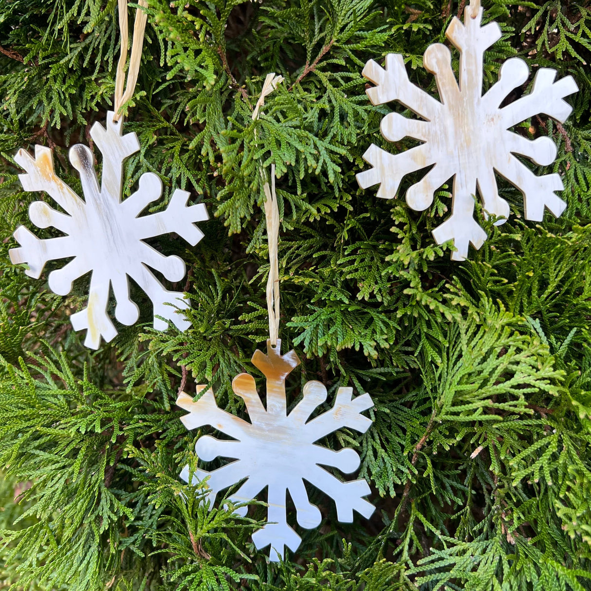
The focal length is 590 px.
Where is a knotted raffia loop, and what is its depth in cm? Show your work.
Location: (271, 223)
Opposite edges: (267, 77), (273, 346)
Apparent span = sqrt((273 - 267)^2 + (346 - 77)^2) = 269 px
True span: about 10.8 cm
Depth = focal length * true span / apparent span = 590 * 10.8 / 269 = 23.7 cm
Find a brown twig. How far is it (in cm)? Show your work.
Location: (414, 461)
Opposite edges: (400, 511), (432, 416)
Apparent span = sqrt((432 - 400)^2 + (511 - 416)^2) = 100 px
True span: about 4.2 cm
Depth = focal length * true span / apparent span = 590 * 4.2 / 100 = 24.8 cm
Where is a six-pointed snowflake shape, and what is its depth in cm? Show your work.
Location: (105, 233)
Opposite edges: (47, 148), (155, 327)
Apparent span = sqrt((155 - 47)^2 + (327 - 148)^2) = 209 px
True span: about 9.0 cm
Depth = focal length * true span / apparent span = 590 * 9.0 / 209 = 25.4 cm
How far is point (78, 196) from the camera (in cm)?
25.7
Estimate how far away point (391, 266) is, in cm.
24.7
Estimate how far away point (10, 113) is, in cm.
28.6
